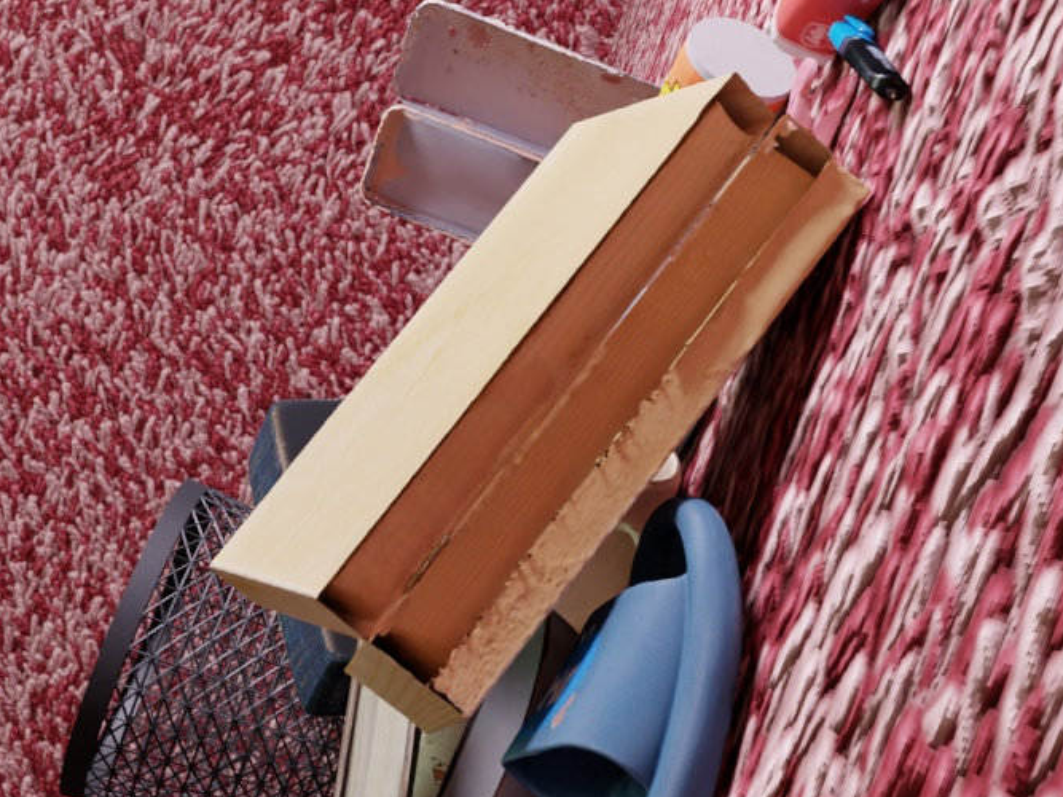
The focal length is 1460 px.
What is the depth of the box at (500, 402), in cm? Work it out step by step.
Edges: (783, 115), (349, 673)
Real span ≈ 26.8 cm
Span in pixels = √((783 - 349)² + (673 - 115)²) = 707 px
Depth = focal length · real span / span in pixels = 1460 · 26.8 / 707 = 55.3 cm
